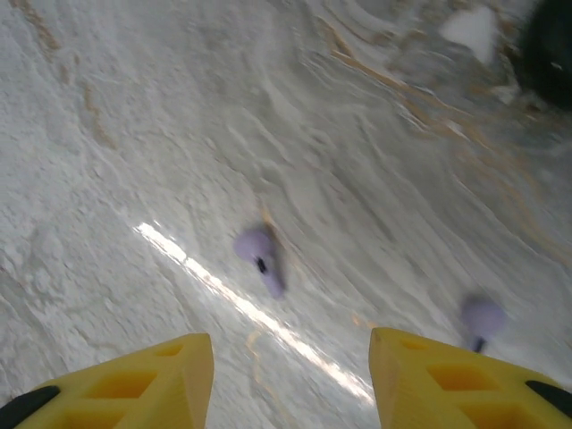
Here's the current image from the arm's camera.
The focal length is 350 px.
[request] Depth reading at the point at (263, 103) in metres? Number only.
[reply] 0.152
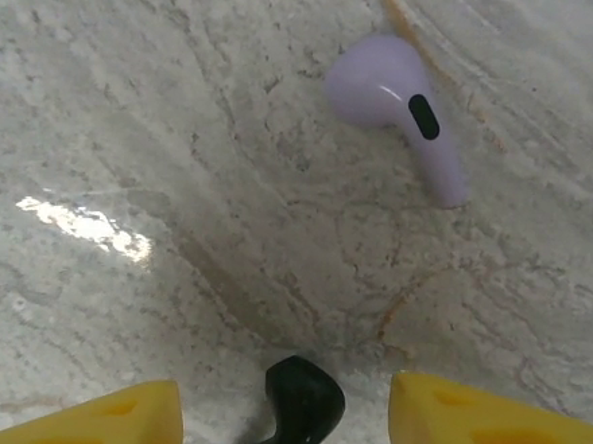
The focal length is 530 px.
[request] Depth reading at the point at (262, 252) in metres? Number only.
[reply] 0.103
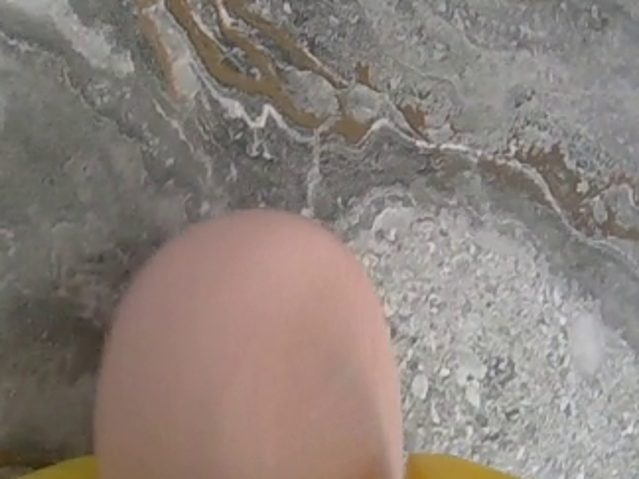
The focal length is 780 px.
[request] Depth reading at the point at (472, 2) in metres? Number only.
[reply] 0.156
